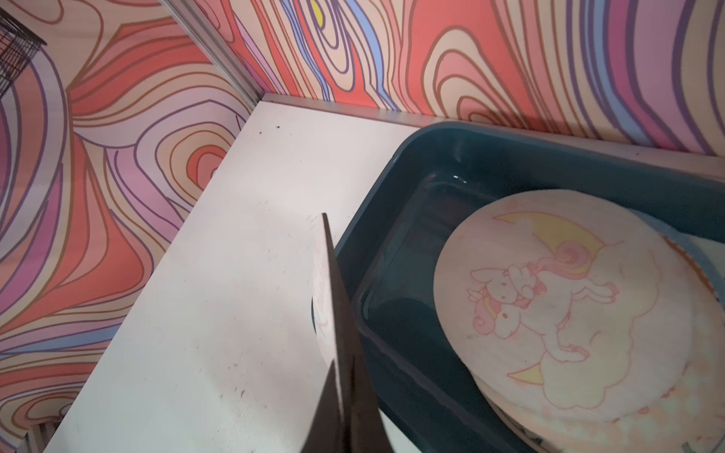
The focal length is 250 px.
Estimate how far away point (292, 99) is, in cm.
52.0
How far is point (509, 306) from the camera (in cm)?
22.0
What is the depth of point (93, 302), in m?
0.46
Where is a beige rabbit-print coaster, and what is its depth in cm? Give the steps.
Location: (565, 295)
Edges: (547, 416), (580, 193)
Apparent size = √((580 − 547)² + (416 − 193)²) = 225 px
Physical size ≈ 17.4 cm
Distance = focal length × physical size ÷ apparent size = 250 × 17.4 ÷ 225 = 19.3 cm
